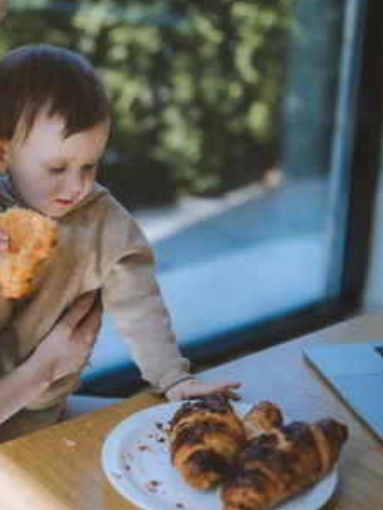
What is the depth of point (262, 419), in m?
1.116
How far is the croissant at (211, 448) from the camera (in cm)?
103.5
